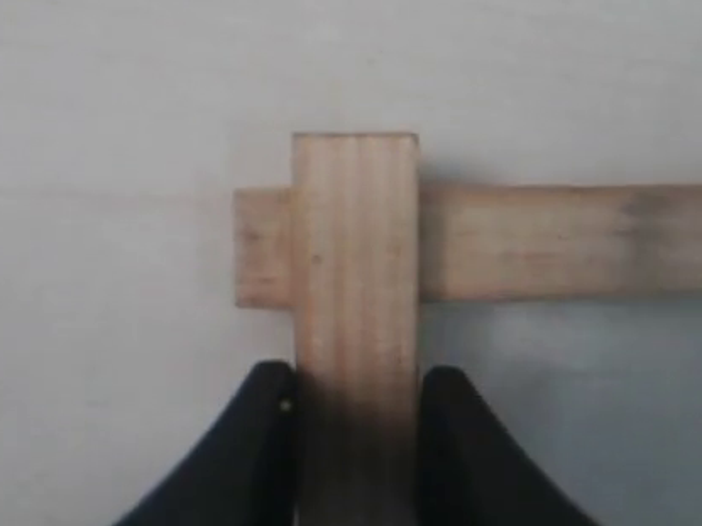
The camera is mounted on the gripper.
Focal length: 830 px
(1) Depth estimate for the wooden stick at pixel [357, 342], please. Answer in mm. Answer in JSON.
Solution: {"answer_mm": 113}
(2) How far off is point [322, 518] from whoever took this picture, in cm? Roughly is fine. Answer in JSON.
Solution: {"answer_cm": 8}
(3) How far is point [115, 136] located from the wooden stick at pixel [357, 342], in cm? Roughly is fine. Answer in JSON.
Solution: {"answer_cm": 6}
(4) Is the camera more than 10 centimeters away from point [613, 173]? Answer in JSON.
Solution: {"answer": true}
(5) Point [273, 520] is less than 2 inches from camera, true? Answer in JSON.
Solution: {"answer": false}
